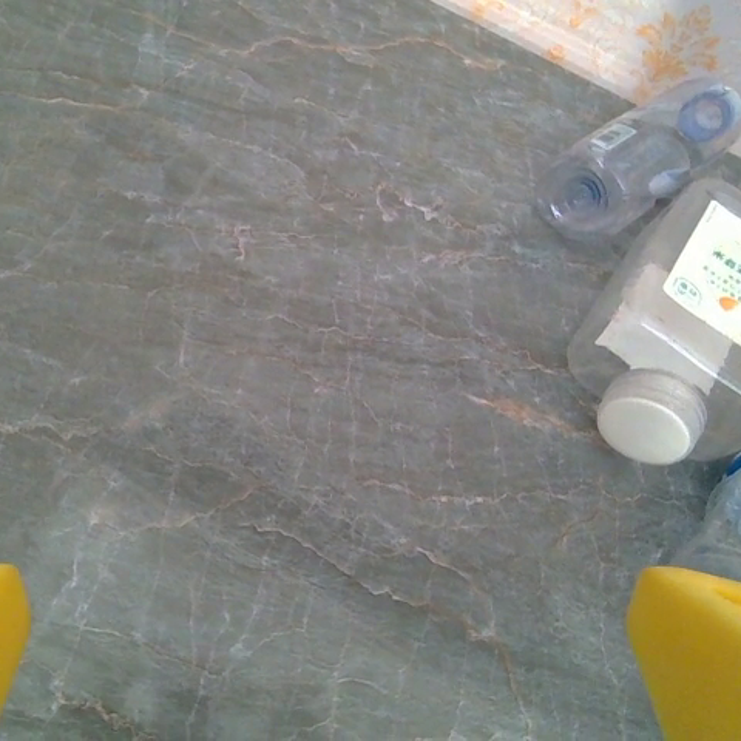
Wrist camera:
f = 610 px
Prompt: To point the jaws dead-on at the blue-cap bottle near (636,155), how much should they move horizontally and vertically in the end effector's frame in cm? Answer in a sentence.
Response: The sideways and vertical offset from the gripper's axis to the blue-cap bottle near (636,155) is 16.3 cm to the right and 3.6 cm up.

Prompt: does the white-cap bottle near (698,332) fall within 60 cm of gripper tips
Response: Yes.

Prompt: What's the along-axis gap between the gripper tips and the blue-cap bottle near (636,155) in cm? Answer in a sentence.
Response: Along where the gripper points, the separation between its tips and the blue-cap bottle near (636,155) is 27.2 cm.

